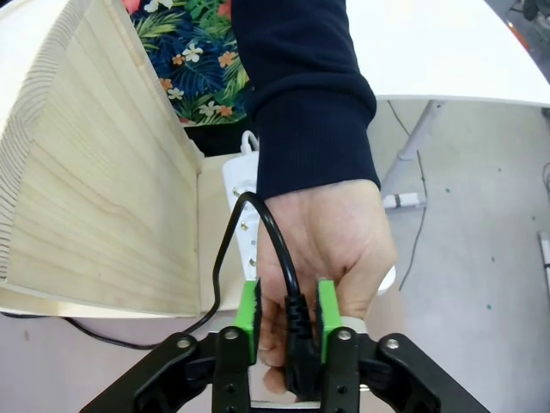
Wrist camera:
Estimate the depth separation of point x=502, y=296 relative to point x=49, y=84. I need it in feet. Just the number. 3.5
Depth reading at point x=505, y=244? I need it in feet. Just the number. 4.2
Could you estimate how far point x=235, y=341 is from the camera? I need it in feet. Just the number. 0.3
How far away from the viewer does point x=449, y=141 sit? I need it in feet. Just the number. 4.9
